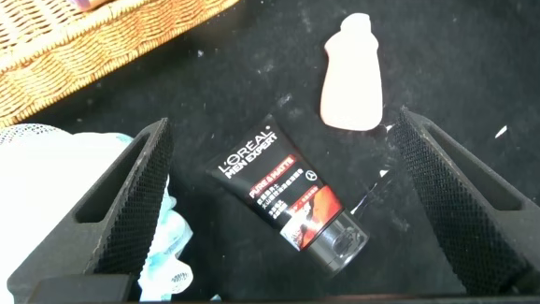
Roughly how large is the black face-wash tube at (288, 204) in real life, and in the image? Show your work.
True span: about 12.1 cm
Endpoints: (240, 144), (341, 269)
Apparent span = sqrt((341 - 240)^2 + (269 - 144)^2) = 161 px
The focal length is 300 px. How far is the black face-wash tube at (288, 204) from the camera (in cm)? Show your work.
Depth = focal length * true span / apparent span = 300 * 12.1 / 161 = 22.5 cm
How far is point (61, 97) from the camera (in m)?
0.246
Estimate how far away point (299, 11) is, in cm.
31.1
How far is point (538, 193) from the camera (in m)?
0.299
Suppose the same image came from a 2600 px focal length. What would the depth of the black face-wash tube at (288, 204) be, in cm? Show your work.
Depth = focal length * true span / apparent span = 2600 * 12.1 / 161 = 195.4 cm
